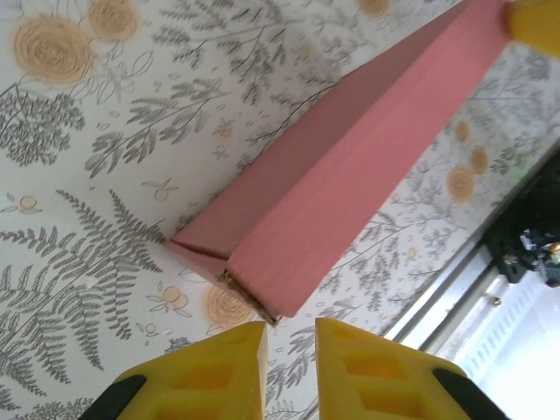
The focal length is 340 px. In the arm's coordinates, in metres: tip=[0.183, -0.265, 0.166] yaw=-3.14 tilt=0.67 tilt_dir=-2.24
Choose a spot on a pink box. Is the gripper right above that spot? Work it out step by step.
Pink box: at (269, 238)
Going straight down, the gripper lands at: (188, 274)
Error right in the image ≈ 0.004 m
Error up in the image ≈ 0.026 m
Image right, in the arm's axes = (cos(yaw), sin(yaw)) = (cos(-3.14), sin(-3.14)) = (-1.000, -0.002)
Image up, in the arm's axes = (-sin(yaw), cos(yaw)) = (0.002, -1.000)
Move = error right × image right + error up × image up = 0.004 × (-1.000, -0.002) + 0.026 × (0.002, -1.000) = (-0.004, -0.026) m
Target = tip + move = (0.183, -0.265) + (-0.004, -0.026) = (0.179, -0.291) m
Distance to move = √((-0.004)² + (-0.026)²) = 0.026 m
Lined up (within 0.02 m)? 0.026 ≥ 0.02, so no
